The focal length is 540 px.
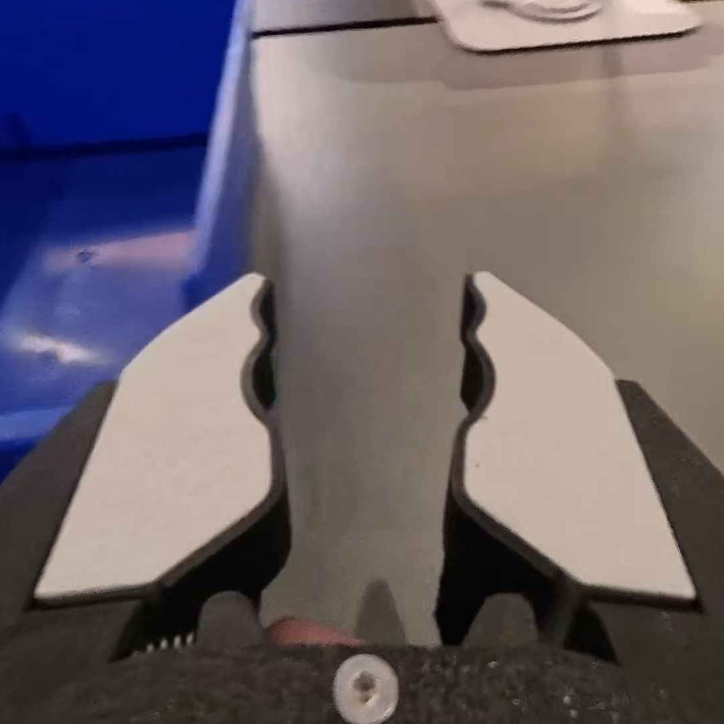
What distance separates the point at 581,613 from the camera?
0.209 feet

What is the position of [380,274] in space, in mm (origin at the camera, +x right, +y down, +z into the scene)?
(10, -50, 292)

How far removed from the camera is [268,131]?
1.267ft

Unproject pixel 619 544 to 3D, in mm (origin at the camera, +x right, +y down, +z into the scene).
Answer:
(32, 22, 67)

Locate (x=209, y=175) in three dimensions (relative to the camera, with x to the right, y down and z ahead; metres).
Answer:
(-0.052, -0.065, 0.178)

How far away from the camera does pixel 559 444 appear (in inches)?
3.16

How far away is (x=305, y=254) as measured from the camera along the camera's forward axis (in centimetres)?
30.3

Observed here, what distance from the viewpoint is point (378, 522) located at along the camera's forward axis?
0.211 meters

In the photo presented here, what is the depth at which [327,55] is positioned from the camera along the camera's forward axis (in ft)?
1.513

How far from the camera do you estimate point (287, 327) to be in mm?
272

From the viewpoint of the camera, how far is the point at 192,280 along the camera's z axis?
153mm

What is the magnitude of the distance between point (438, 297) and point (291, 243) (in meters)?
0.094

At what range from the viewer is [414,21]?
1.653ft
